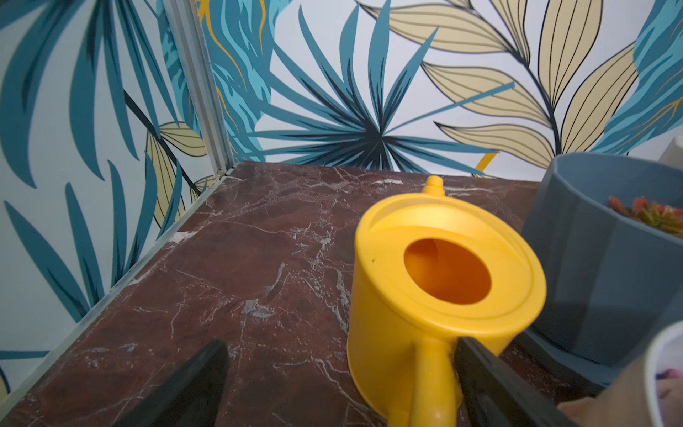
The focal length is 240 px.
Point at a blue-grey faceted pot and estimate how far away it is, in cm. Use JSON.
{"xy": [610, 261], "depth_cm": 14.6}
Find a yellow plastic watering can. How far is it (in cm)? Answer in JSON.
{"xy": [409, 292], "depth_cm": 10.0}
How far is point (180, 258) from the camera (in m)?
0.273
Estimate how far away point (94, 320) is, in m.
0.216
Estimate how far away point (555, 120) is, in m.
0.413
